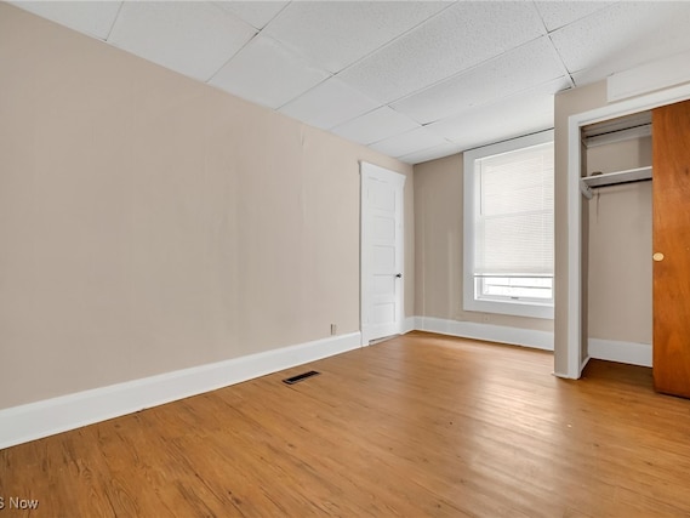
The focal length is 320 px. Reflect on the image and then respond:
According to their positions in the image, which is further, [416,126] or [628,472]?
[416,126]

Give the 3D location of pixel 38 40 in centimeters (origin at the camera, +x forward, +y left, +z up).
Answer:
(203, 187, 134)

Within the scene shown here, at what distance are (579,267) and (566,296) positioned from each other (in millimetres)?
281

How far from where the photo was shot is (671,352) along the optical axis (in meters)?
2.32

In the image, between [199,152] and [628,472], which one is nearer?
[628,472]

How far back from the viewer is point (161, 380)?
96.3 inches

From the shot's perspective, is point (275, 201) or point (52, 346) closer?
point (52, 346)

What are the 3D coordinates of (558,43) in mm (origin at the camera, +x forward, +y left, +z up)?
(2138, -1495, 1506)

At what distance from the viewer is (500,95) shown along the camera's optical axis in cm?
284

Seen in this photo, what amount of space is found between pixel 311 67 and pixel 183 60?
0.94m

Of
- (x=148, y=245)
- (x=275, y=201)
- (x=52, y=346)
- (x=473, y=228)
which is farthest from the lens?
(x=473, y=228)

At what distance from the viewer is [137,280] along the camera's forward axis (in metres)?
2.38

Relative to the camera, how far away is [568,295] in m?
2.73

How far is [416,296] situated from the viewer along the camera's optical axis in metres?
4.96

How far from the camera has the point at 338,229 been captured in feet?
12.5

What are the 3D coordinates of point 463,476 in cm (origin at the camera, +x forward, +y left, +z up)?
(152, -58, -106)

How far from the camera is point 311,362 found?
3.40 metres

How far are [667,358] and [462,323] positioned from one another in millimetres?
2232

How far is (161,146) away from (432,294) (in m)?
3.82

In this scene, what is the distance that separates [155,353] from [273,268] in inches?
47.1

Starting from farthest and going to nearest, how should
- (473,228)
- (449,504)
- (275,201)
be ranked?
1. (473,228)
2. (275,201)
3. (449,504)

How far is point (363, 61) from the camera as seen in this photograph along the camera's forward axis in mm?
2392

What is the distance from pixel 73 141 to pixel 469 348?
13.5 feet
